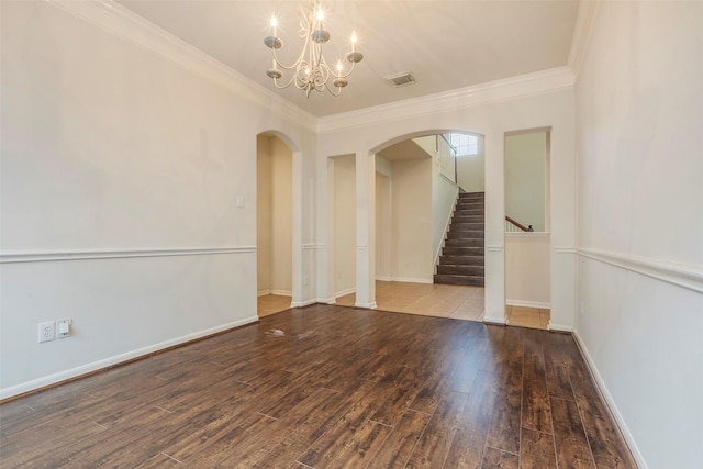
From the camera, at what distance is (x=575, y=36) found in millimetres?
2855

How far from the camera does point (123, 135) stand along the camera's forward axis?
2609mm

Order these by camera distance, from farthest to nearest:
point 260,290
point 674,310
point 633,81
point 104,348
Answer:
point 260,290
point 104,348
point 633,81
point 674,310

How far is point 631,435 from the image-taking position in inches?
61.2

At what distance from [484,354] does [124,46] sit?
395 cm

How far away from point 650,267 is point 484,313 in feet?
8.98

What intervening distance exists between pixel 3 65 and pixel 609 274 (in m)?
3.99

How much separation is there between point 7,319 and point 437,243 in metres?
6.81

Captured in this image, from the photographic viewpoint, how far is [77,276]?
7.70 feet

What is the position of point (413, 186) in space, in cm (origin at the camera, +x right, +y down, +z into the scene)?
(142, -110, 740)

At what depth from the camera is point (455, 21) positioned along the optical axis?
2695 mm

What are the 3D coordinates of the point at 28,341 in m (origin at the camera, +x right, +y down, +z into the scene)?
(-2.10, 0.69, 2.11)

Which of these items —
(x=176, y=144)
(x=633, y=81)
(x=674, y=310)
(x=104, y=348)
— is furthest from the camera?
(x=176, y=144)

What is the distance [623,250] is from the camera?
1750mm

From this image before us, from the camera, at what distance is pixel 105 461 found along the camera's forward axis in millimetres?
1466

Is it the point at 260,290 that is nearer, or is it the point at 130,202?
the point at 130,202

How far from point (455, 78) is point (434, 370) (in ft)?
10.2

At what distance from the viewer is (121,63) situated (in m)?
2.61

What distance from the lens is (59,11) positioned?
2.26m

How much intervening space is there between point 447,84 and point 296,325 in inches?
131

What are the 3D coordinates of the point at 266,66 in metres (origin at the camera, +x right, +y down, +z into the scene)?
(-0.90, -1.78, 3.44)

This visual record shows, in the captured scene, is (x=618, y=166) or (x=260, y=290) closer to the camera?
(x=618, y=166)

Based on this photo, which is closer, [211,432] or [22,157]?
[211,432]
